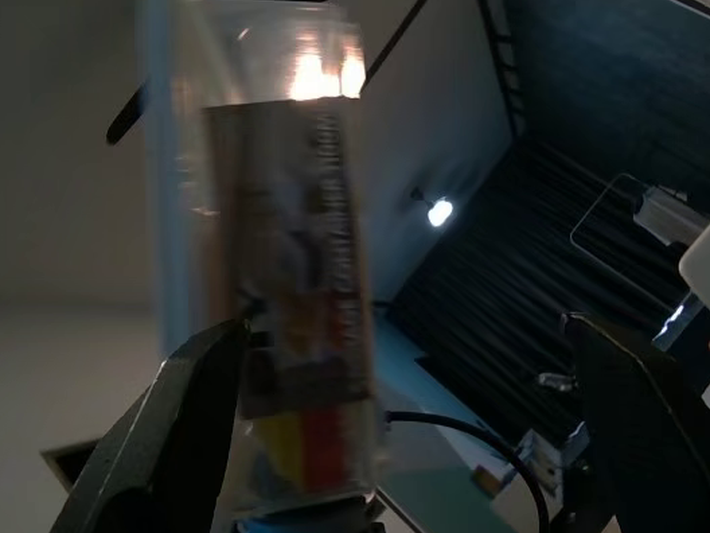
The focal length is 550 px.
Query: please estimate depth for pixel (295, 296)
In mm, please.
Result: The depth is 126 millimetres.
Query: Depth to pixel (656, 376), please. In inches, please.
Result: 3.1 inches or so.
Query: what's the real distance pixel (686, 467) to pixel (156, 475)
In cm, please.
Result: Roughly 6.7 centimetres.
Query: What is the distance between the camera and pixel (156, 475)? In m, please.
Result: It's roughly 0.068 metres from the lens.
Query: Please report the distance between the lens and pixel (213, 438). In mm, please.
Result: It's 88 millimetres away.
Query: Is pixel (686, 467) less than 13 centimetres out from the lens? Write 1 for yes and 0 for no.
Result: 1
